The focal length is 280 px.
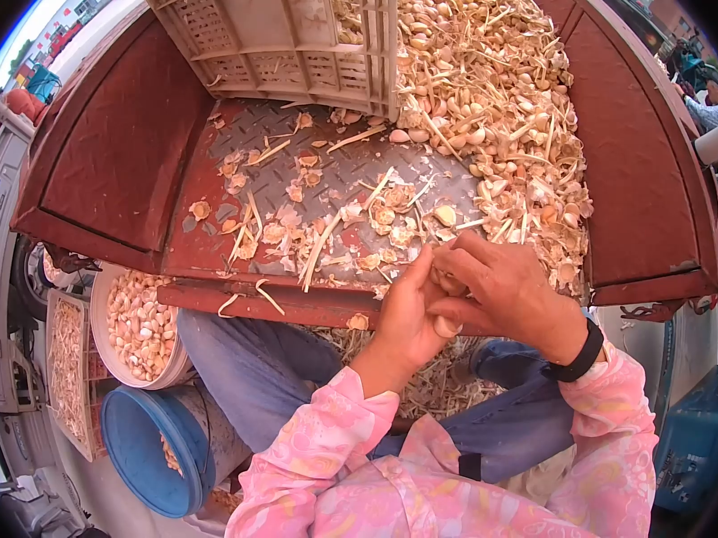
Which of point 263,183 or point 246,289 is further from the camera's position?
point 263,183

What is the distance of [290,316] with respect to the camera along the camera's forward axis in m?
0.308

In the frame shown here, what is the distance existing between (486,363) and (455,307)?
37.2 cm

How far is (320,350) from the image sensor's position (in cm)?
54.6

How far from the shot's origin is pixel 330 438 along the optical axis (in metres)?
0.224

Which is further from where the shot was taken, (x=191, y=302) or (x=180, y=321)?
(x=180, y=321)

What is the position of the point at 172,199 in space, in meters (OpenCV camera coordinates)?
(-0.259, -0.098, 0.311)

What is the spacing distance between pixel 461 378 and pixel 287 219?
520 mm

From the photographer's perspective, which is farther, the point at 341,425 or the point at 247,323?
the point at 247,323

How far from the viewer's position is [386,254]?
12.26 inches

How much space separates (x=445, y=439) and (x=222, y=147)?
53.6cm

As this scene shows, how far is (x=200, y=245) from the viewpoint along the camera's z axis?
318 mm

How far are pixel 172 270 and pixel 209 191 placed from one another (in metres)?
0.121

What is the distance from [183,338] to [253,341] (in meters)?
0.110

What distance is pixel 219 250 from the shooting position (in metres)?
0.315

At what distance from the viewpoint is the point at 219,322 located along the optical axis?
1.137 feet

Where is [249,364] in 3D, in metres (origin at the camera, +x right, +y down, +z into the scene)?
(-0.153, 0.134, 0.349)

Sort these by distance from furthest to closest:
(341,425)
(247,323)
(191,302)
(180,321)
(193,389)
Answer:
1. (193,389)
2. (247,323)
3. (180,321)
4. (191,302)
5. (341,425)

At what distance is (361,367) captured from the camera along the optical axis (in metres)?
0.235

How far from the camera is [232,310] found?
30.2 centimetres

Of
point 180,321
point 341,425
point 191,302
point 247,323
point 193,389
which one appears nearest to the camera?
point 341,425

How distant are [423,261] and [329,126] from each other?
9.64 inches

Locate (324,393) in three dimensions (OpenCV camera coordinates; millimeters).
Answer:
(-33, 120, 246)
